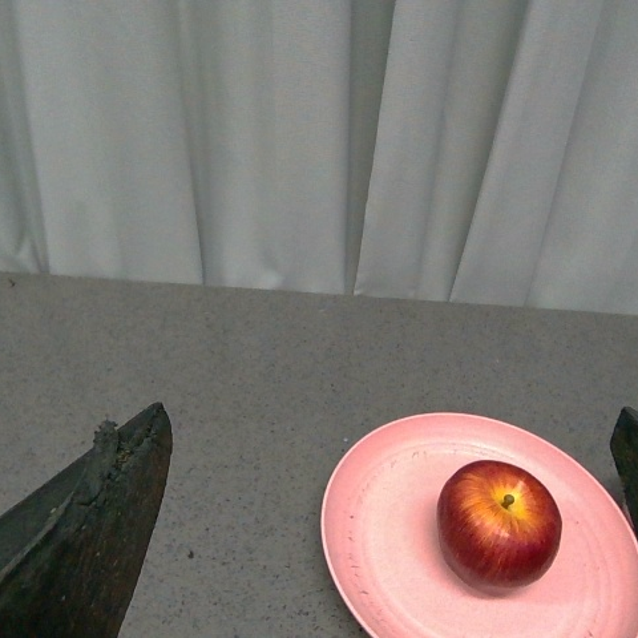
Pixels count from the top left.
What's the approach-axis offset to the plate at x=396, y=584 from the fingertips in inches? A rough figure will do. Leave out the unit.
6
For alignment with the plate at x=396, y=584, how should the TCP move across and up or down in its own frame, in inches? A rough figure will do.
right: 1, down: 11
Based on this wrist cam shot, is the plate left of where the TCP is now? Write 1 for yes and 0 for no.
0
